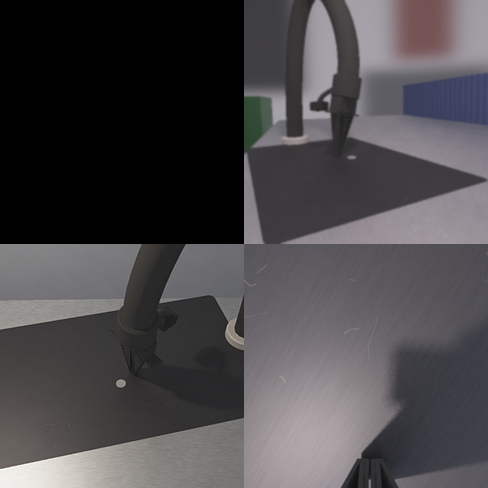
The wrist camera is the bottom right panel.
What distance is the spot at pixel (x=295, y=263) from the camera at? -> 11.4 centimetres
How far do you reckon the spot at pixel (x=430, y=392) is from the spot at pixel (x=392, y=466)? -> 4.2 centimetres
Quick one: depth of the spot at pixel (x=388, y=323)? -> 11.0 centimetres
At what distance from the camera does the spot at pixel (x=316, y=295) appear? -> 11.4 centimetres
